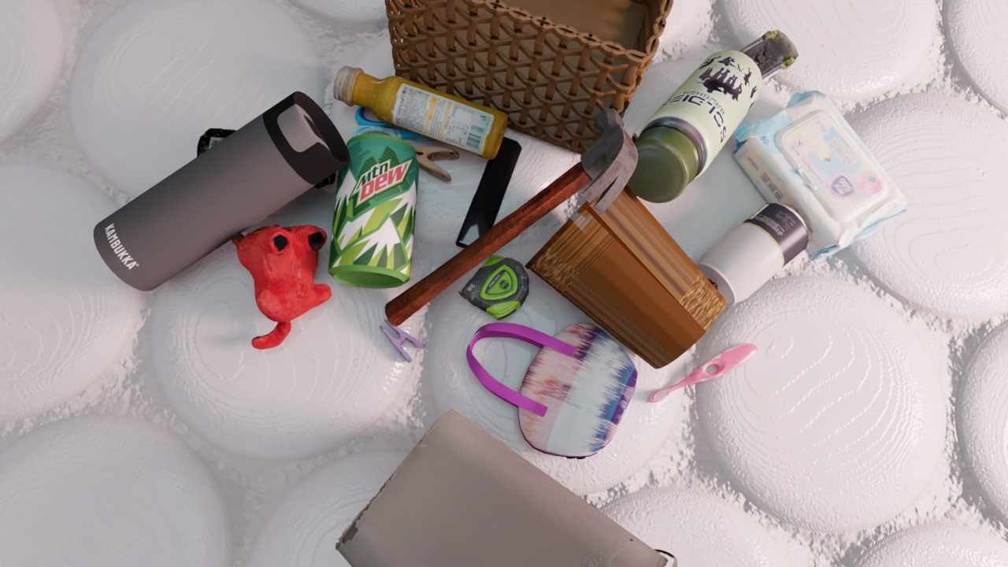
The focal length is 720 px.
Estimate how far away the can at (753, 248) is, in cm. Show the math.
Opposite edges: (714, 285), (798, 213)
Real span across the view: about 11.9 cm
Apparent span = sqrt((798 - 714)^2 + (285 - 213)^2) = 111 px
Depth = focal length * real span / apparent span = 720 * 11.9 / 111 = 77.2 cm
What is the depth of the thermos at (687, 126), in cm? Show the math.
Opposite edges: (746, 54), (638, 198)
Real span across the view: about 18.6 cm
Apparent span = sqrt((746 - 638)^2 + (198 - 54)^2) = 180 px
Depth = focal length * real span / apparent span = 720 * 18.6 / 180 = 74.4 cm
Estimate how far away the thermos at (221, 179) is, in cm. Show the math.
Opposite edges: (108, 267), (331, 121)
Real span across the view: about 26.1 cm
Apparent span = sqrt((331 - 108)^2 + (267 - 121)^2) = 267 px
Depth = focal length * real span / apparent span = 720 * 26.1 / 267 = 70.4 cm
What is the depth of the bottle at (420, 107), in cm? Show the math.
Opposite edges: (334, 80), (503, 138)
Real span across the view: about 19.3 cm
Apparent span = sqrt((503 - 334)^2 + (138 - 80)^2) = 179 px
Depth = focal length * real span / apparent span = 720 * 19.3 / 179 = 77.6 cm
